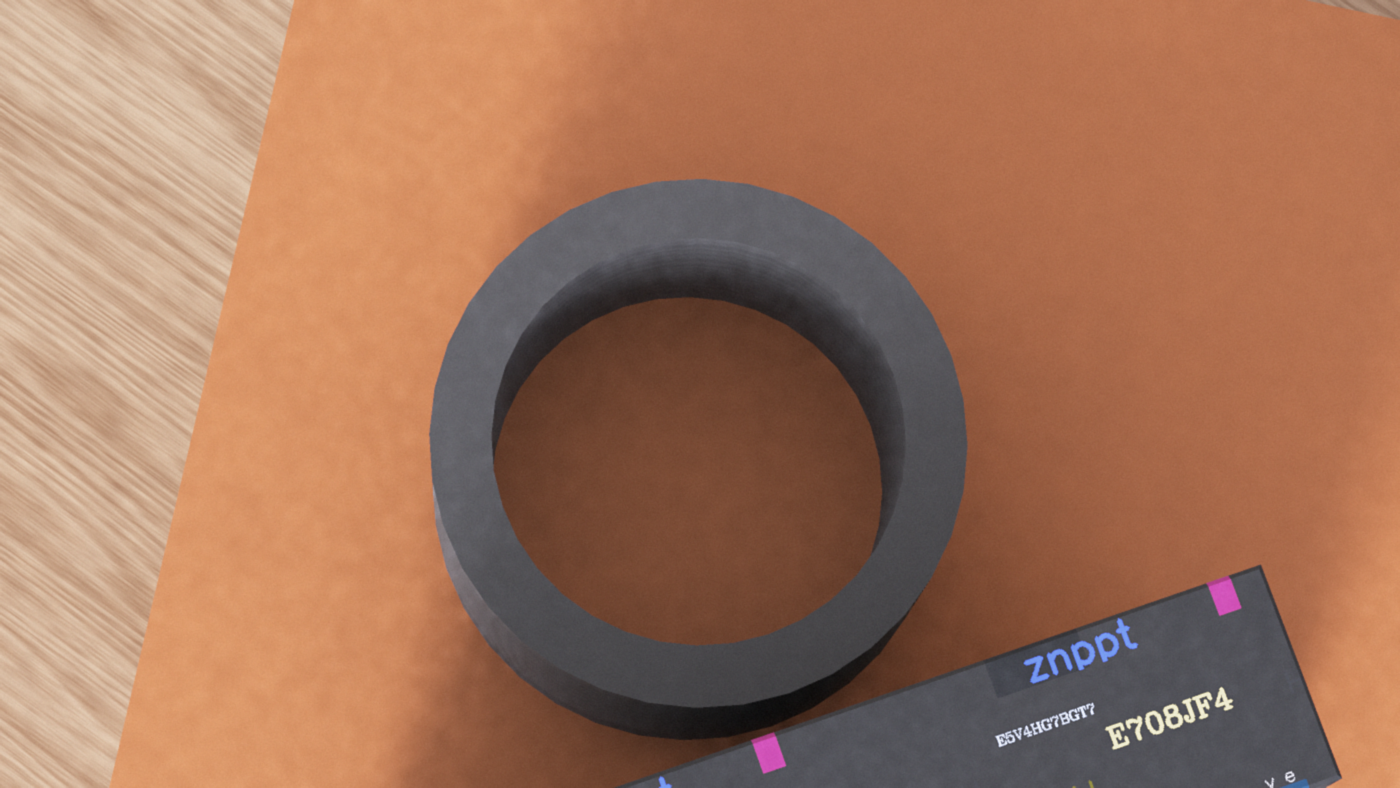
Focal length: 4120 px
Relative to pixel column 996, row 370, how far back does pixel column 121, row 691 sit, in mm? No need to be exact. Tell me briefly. Roughly 434 millimetres.
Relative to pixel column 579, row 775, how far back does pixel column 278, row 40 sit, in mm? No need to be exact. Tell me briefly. Roughly 498 millimetres.
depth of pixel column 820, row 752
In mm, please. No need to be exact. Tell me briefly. Roughly 705 millimetres.
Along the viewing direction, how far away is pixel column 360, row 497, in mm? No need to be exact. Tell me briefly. 797 millimetres.
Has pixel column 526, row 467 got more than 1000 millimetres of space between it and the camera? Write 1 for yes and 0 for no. 0
